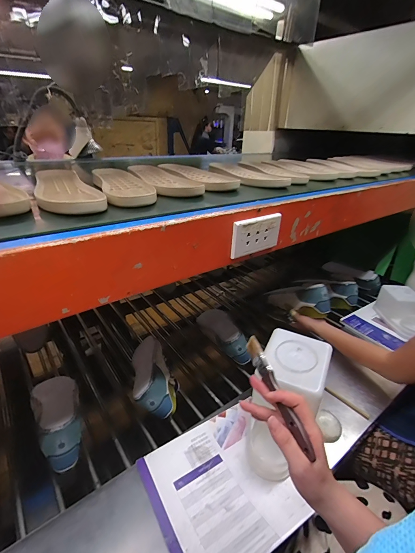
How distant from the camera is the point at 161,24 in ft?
3.44

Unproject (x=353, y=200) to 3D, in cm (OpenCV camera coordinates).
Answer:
(39.3, -20.5, 75.6)

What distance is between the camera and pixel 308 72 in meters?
1.30

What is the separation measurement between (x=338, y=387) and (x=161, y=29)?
1.36 m

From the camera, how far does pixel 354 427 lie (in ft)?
2.17

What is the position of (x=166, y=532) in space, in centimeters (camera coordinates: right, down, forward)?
(-6.8, 42.1, 46.2)

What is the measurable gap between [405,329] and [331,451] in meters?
0.53

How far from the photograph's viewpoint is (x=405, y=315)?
3.179 feet

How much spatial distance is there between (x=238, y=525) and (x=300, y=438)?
0.843 ft

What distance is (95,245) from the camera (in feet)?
1.18

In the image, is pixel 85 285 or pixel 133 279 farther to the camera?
pixel 133 279

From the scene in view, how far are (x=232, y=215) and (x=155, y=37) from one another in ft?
3.45

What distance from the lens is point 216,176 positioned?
2.430ft

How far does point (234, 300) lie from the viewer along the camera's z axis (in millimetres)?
1495

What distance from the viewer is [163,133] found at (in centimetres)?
246.4

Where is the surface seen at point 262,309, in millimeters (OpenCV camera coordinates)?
(285, 170, 1460)

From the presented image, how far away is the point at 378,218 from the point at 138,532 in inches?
42.13

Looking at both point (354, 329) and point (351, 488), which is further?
point (354, 329)

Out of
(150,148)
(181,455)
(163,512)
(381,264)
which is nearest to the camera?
(163,512)

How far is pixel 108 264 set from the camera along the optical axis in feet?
1.26

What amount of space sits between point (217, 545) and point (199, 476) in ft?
0.38

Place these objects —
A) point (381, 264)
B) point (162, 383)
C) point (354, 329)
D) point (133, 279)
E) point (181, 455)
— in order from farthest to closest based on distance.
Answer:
point (381, 264)
point (354, 329)
point (162, 383)
point (181, 455)
point (133, 279)
